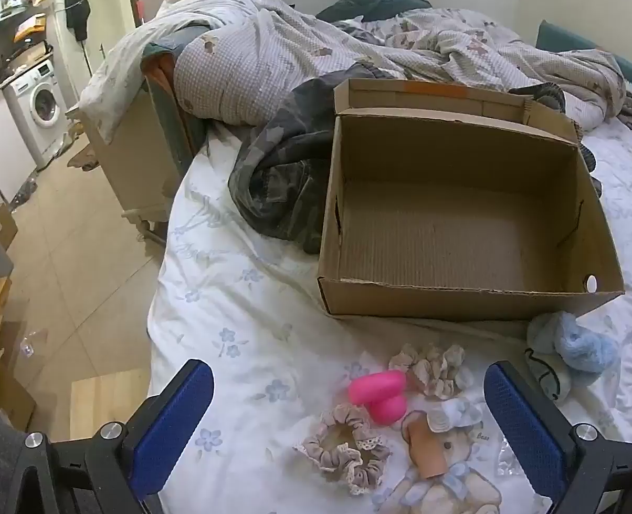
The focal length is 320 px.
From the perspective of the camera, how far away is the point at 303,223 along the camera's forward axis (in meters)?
0.370

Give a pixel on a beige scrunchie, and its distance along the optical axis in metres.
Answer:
(345, 450), 0.210 metres

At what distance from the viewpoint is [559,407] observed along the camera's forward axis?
0.714 ft

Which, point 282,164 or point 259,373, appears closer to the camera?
point 259,373

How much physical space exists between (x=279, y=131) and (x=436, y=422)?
377mm

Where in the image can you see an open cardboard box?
(463, 219)

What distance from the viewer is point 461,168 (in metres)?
0.346

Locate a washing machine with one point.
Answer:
(42, 106)

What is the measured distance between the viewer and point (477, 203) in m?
0.363

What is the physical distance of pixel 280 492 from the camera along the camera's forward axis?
203 millimetres

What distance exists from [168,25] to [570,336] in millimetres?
901

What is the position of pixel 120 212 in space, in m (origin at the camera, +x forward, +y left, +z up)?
(1.264, 0.889, 0.206)

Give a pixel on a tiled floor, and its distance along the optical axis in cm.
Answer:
(73, 267), 109.1 cm

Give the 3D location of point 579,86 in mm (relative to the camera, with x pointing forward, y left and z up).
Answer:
(609, -750, 514)

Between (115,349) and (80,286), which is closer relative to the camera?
(115,349)

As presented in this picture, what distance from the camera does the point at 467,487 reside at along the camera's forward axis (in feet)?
0.613

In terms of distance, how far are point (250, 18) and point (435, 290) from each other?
0.784 m

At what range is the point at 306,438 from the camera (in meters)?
0.235

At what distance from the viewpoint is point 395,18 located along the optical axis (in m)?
1.147

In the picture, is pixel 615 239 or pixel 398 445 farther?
pixel 615 239

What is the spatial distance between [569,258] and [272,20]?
821 mm
